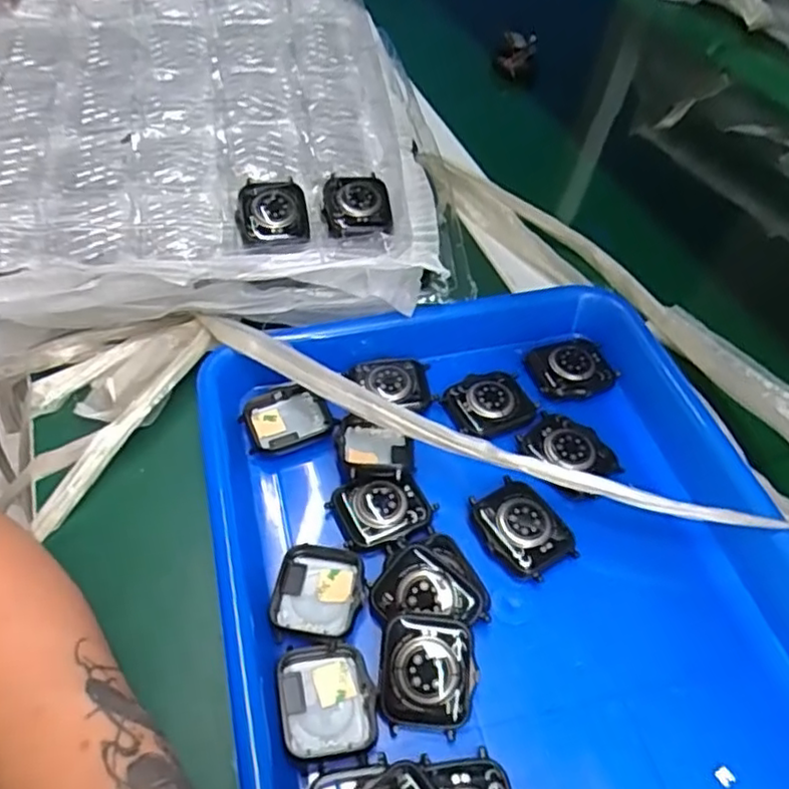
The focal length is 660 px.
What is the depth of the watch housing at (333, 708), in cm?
26.7
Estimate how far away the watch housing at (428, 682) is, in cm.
26.7
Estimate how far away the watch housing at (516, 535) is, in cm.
31.3
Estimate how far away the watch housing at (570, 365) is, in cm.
36.9
